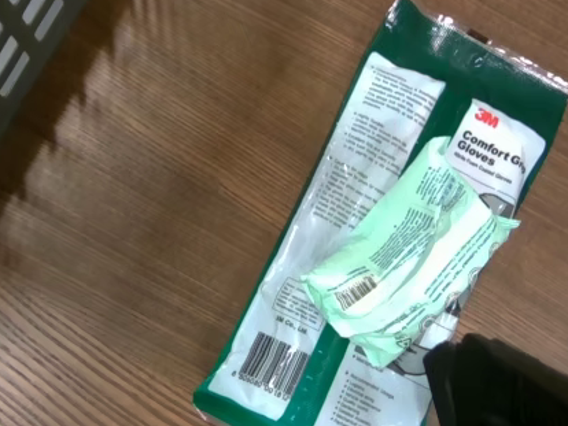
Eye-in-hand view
To line up with the green pack at (292, 389), the gripper must shift right.
The along-axis distance from the fingertips to the green pack at (292, 389) works out to 12.3 cm.
On the wrist cam picture, the green pack at (292, 389) is away from where the fingers aim, vertically, by 14.7 cm down.
